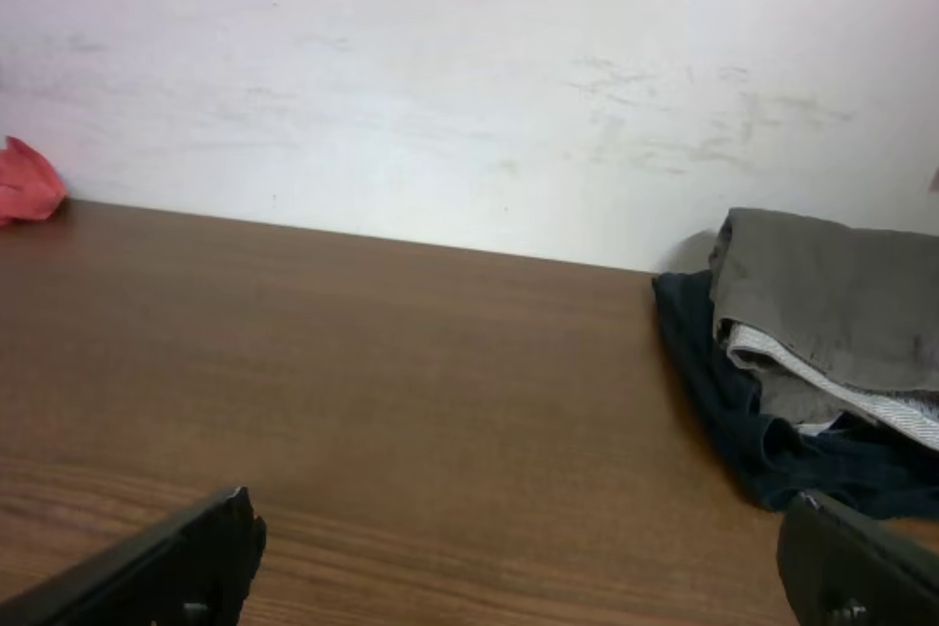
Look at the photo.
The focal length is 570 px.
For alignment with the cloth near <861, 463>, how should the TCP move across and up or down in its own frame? Right by 20.5 cm, down by 15.2 cm.
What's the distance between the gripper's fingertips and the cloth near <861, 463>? 32.3 cm.
